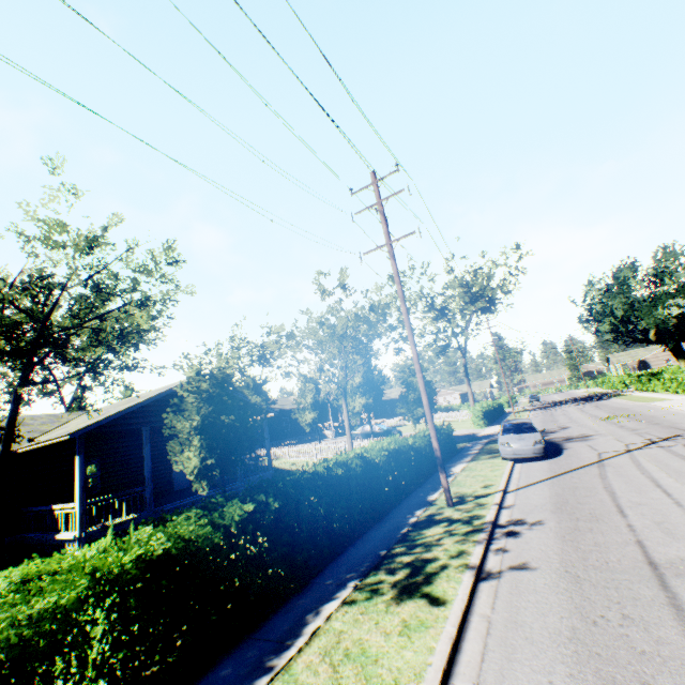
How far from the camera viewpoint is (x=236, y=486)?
17.7 m

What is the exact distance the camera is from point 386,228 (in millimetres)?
12406

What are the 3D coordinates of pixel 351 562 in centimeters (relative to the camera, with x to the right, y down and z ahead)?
(21, 496, 772)

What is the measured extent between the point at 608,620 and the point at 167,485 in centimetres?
2123

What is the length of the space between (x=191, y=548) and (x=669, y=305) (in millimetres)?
39899

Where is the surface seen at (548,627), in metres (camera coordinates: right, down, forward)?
(2.80, 3.87, 4.65)

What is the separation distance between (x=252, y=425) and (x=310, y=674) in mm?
8981

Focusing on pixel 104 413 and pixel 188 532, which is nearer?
pixel 188 532

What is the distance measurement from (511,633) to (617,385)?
216 ft

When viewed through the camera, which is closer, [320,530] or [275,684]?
[275,684]

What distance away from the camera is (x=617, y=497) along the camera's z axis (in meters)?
8.91

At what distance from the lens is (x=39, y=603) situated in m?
3.88

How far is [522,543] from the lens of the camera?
7.33 metres

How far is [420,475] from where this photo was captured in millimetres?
15031

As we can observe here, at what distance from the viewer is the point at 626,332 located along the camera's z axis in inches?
1421

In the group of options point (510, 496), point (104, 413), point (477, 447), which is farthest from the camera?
point (477, 447)

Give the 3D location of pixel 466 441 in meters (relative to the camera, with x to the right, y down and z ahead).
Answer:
(9.21, 7.38, 25.52)

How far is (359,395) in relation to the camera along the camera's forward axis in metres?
25.9

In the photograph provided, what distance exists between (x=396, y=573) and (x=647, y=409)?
91.4ft

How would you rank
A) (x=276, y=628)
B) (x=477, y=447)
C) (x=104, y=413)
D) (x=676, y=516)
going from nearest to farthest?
(x=276, y=628) → (x=676, y=516) → (x=104, y=413) → (x=477, y=447)

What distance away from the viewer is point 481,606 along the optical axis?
541 centimetres

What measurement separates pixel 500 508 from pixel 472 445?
44.5 feet

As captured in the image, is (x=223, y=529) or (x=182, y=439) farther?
(x=182, y=439)
